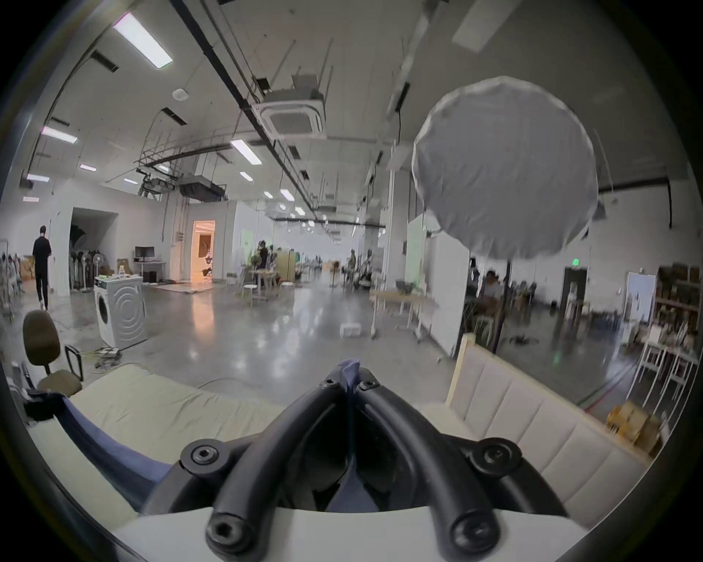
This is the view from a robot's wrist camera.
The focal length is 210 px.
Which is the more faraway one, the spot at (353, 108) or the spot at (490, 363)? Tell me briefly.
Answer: The spot at (353, 108) is farther.
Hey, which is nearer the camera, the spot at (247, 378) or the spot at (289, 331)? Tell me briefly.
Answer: The spot at (247, 378), it seems.
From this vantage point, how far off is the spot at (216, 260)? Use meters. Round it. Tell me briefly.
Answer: Looks like 6.1 metres.
